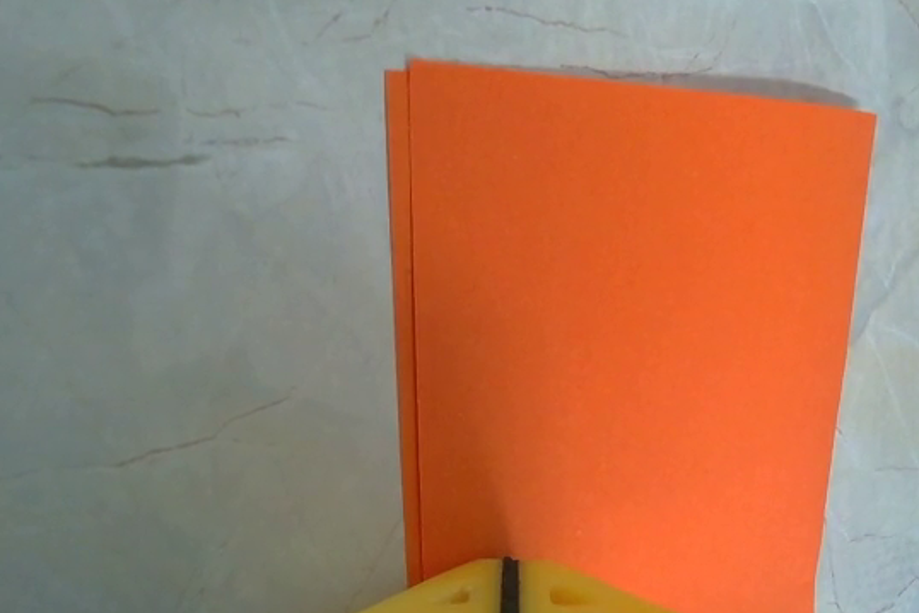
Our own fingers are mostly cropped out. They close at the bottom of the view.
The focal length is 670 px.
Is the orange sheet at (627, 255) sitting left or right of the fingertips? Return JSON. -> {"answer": "right"}
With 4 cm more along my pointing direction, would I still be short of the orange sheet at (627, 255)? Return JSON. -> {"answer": false}
